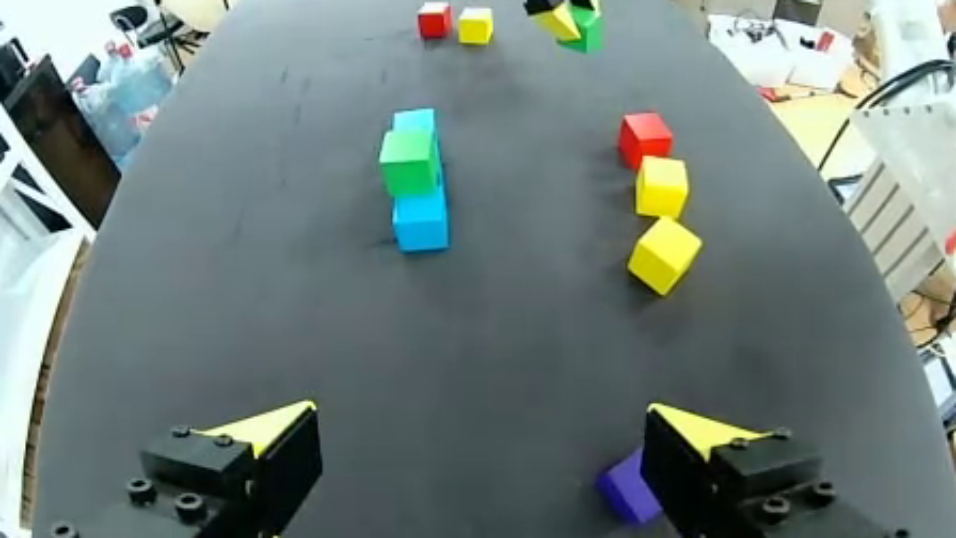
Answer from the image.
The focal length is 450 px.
In the real world, how wide is the green cube @ (408, 156) in cm?
3.4 centimeters
Estimate the distance between the camera and the gripped yellow cube @ (474, 22). (Unit: cm)
42.9 centimeters
In this picture, how far from the camera is the green cube @ (408, 156) in cm?
25.7 centimeters
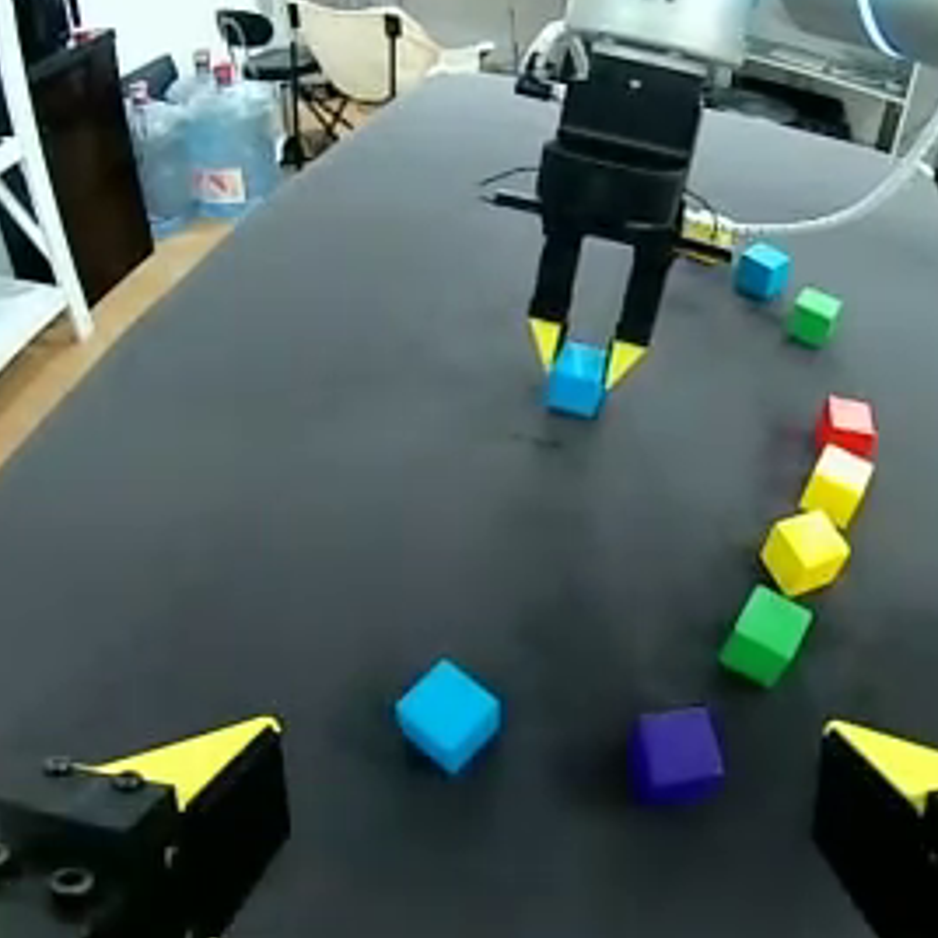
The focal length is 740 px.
In the real world, how wide is the blue cube @ (449, 712) in cm?
3.5 centimeters
Estimate the distance between the camera and the green cube @ (768, 638). (Unit: cm)
31.5 centimeters
In this picture, how far from the camera is the yellow cube @ (806, 551) in cm?
35.0 centimeters
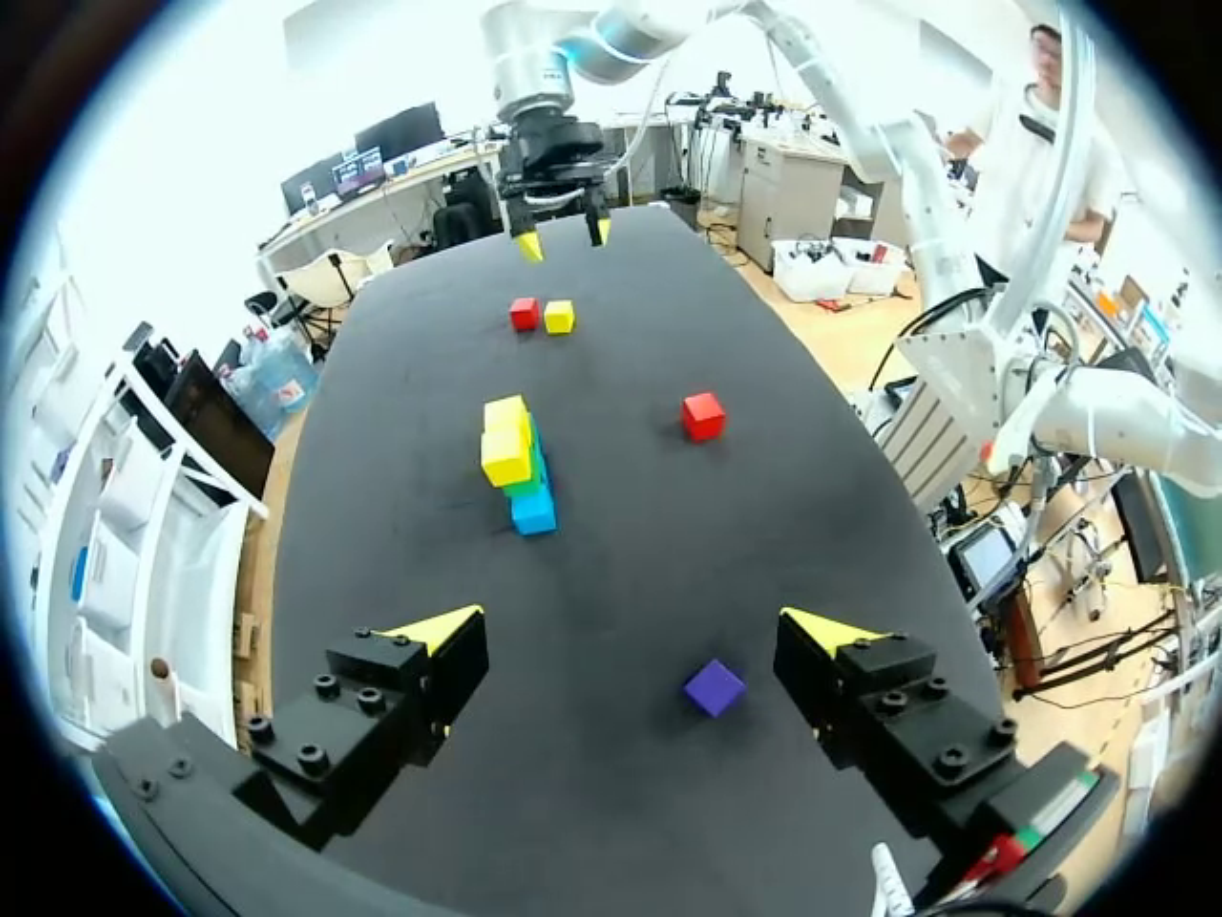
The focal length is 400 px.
In the real world, how wide is the yellow cube @ (503, 447) in cm?
3.5 centimeters
Estimate the distance between the camera and the yellow cube @ (503, 447). (Unit: cm)
27.8 centimeters
In this picture, how far from the camera is the red cube @ (701, 409) in cm?
36.7 centimeters
